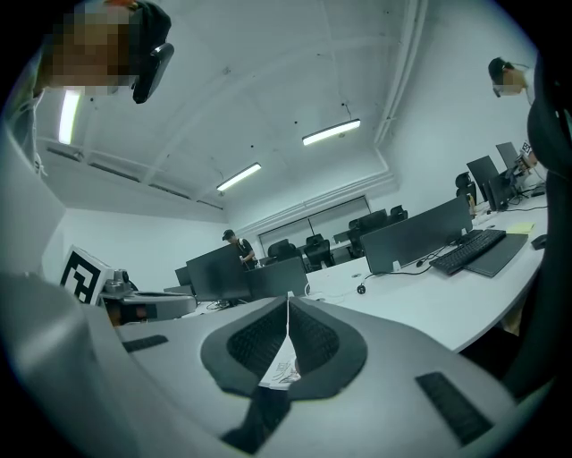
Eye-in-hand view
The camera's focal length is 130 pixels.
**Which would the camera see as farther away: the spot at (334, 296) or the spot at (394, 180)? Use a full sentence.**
In terms of distance to the camera, between the spot at (334, 296) and the spot at (394, 180) the larger belongs to the spot at (394, 180).

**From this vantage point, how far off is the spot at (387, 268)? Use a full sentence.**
Seen from the camera, the spot at (387, 268) lies at a depth of 0.63 m.

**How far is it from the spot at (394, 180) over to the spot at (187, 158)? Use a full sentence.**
distance from the spot at (394, 180) to the spot at (187, 158) is roughly 5.03 m

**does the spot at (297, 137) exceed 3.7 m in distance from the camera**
no

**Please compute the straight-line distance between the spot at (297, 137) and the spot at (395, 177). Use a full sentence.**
The distance of the spot at (297, 137) from the spot at (395, 177) is about 2.72 m.

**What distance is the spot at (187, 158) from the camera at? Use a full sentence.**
The spot at (187, 158) lies at roughly 2.33 m from the camera.

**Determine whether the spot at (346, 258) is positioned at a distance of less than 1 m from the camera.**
no

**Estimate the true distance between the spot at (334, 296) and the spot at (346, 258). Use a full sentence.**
The spot at (334, 296) and the spot at (346, 258) sit about 2.74 m from each other.

